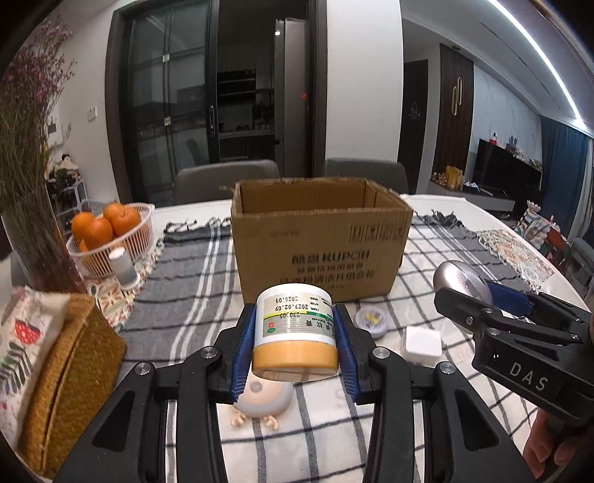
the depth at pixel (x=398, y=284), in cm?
about 37 cm
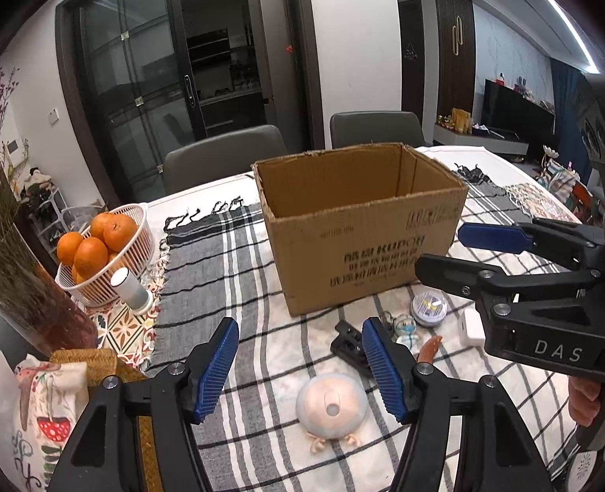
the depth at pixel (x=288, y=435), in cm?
about 19 cm
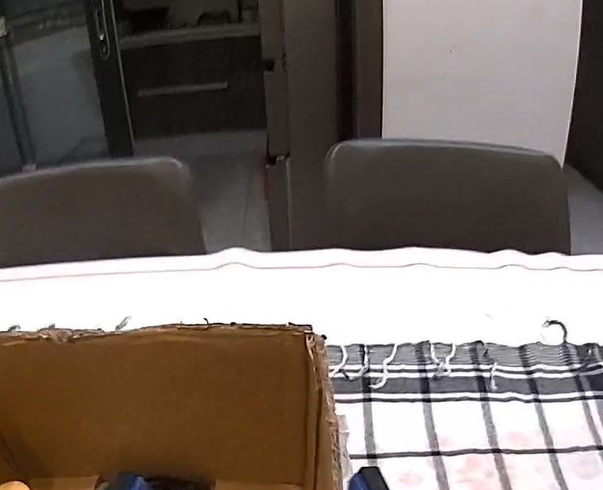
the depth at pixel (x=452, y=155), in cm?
about 69 cm
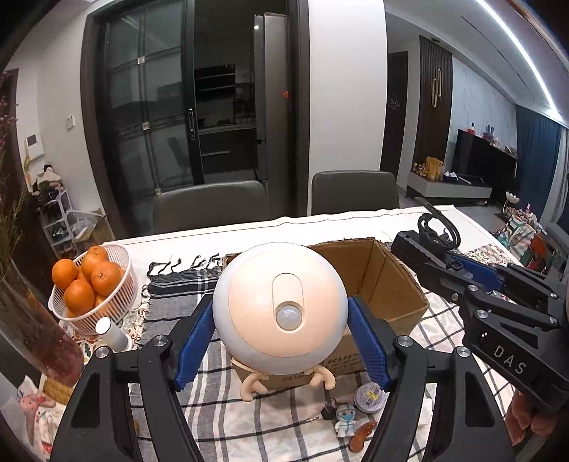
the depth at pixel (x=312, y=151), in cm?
about 137 cm
